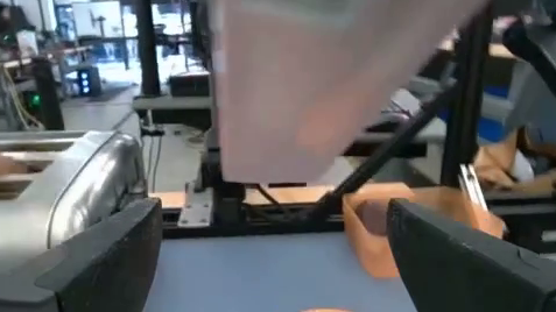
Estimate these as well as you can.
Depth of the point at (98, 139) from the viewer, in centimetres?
44.9 cm
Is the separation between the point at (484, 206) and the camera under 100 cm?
yes
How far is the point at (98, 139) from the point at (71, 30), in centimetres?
479.2 cm
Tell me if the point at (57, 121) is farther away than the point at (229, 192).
yes
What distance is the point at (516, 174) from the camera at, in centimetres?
117.8 cm
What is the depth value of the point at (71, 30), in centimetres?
437.3 cm
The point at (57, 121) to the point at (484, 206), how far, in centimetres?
276.2 cm
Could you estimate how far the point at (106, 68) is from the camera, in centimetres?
456.0 cm
